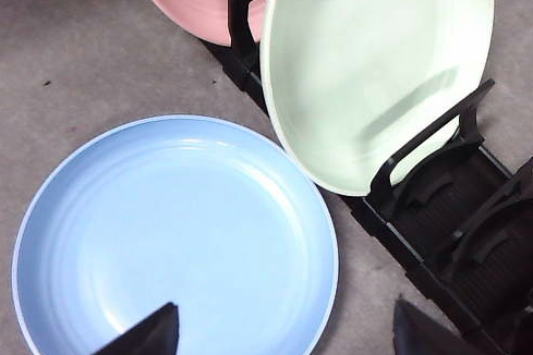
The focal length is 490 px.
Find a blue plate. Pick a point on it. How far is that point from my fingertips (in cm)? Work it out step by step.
Where the fingertips would meet: at (289, 317), depth ≈ 12.3 cm
Blue plate: at (188, 211), depth ≈ 34.2 cm
Ahead = object depth - fingertip depth = 34.2 - 12.3 = 21.9 cm
Right of the fingertips ≈ -6.9 cm
Down from the fingertips ≈ -2.1 cm
Distance = √(ahead² + right² + down²) = √(21.9² + (-6.9)² + (-2.1)²) = 23.1 cm
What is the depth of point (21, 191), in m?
0.336
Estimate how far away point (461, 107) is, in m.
0.324
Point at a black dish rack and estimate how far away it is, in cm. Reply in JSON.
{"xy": [520, 282], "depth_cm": 35.3}
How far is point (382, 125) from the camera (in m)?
0.366
